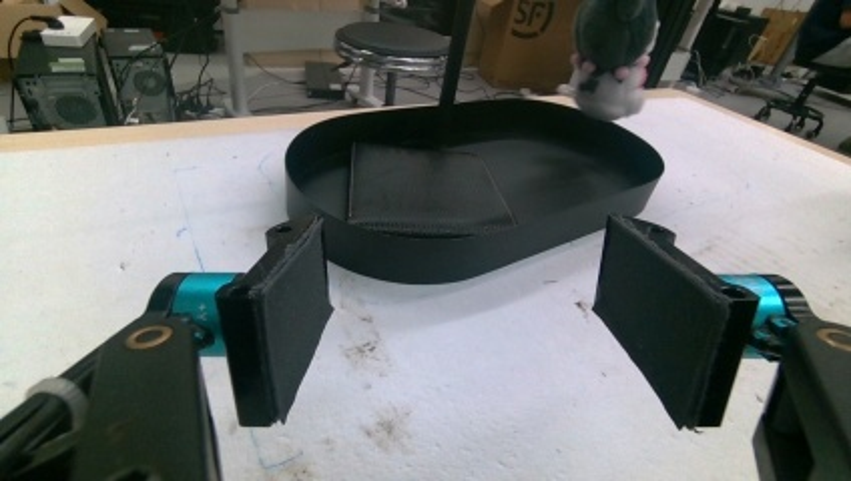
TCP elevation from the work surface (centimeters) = 8.5
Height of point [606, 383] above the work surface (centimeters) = 0.0
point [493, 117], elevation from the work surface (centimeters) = 2.1
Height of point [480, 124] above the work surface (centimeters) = 1.7
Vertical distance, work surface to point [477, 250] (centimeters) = 2.1
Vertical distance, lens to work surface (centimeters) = 15.7
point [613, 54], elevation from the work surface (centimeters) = 9.1
